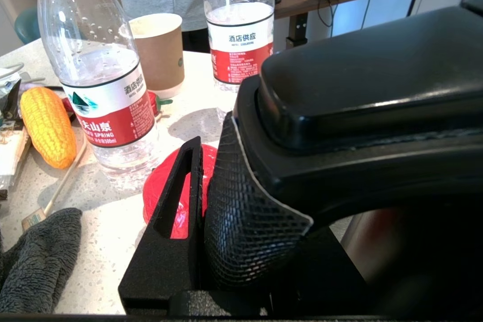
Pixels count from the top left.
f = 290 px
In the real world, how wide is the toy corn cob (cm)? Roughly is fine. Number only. 5
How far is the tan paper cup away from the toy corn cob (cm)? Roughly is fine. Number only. 16
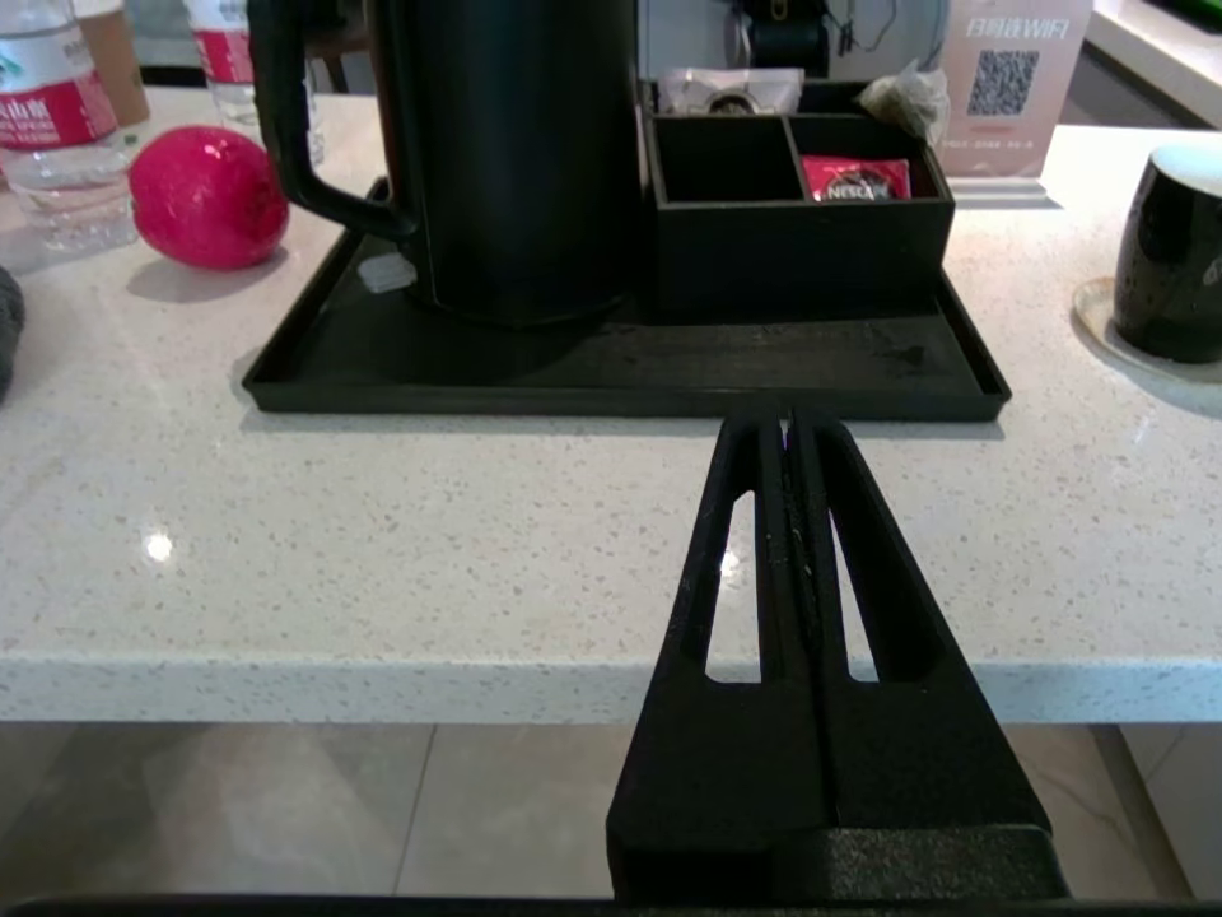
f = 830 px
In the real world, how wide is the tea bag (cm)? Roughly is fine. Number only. 5
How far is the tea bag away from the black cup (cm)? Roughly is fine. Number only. 19
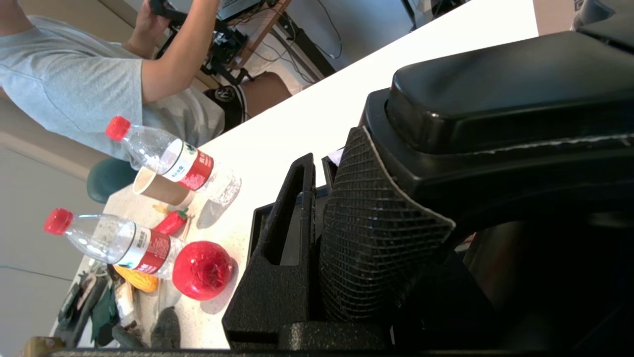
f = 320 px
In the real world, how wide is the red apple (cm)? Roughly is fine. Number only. 8
